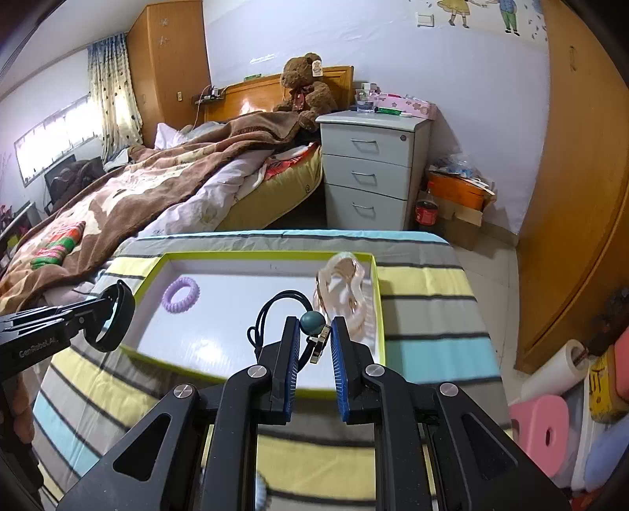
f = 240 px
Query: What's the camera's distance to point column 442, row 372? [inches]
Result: 7.1 in.
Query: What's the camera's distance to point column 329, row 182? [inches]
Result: 40.9 in.
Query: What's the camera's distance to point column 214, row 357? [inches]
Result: 8.3 in.
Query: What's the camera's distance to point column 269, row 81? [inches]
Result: 50.4 in.
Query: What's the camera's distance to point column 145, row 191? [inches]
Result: 30.6 in.
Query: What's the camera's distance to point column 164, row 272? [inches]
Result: 11.4 in.
